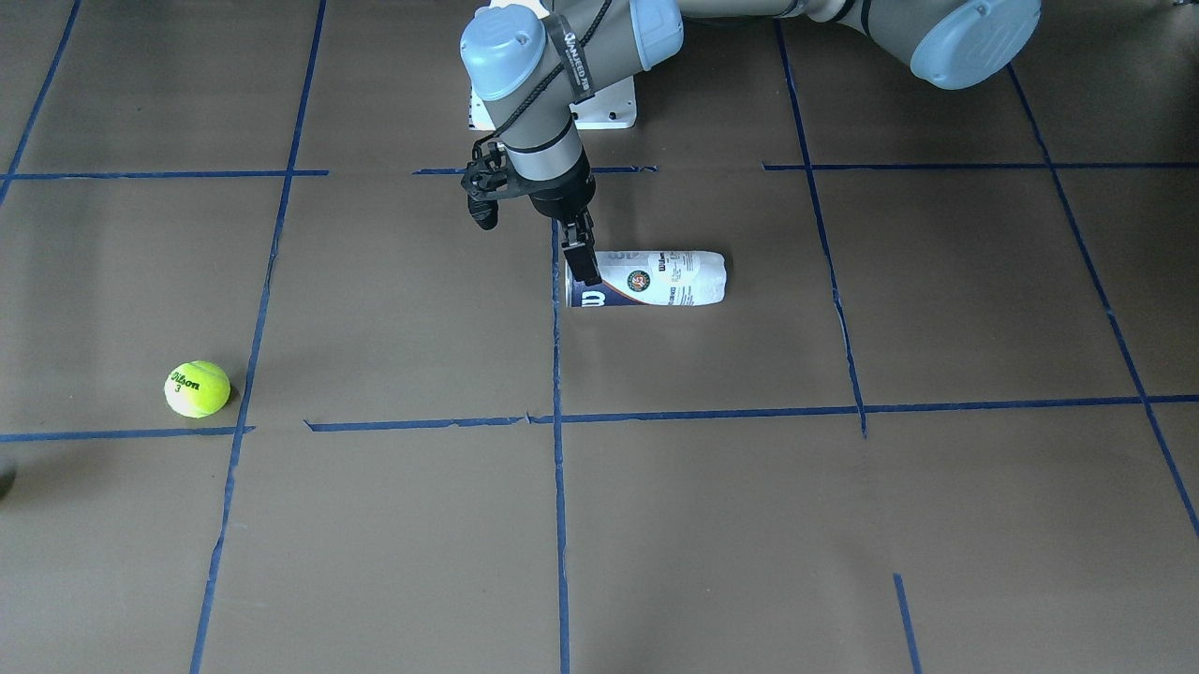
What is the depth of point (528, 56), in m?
0.549
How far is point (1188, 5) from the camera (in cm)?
117.8
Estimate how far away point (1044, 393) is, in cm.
88.2
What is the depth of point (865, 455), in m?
0.834
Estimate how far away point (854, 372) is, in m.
0.880
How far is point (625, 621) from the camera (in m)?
0.744
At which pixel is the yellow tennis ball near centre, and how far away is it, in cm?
(193, 389), 76.7 cm
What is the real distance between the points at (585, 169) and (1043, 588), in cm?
73.3
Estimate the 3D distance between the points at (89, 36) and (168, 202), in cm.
39.2
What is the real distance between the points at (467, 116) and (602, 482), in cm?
61.2
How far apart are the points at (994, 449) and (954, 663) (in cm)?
27.5
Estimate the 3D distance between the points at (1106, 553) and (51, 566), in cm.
124.5
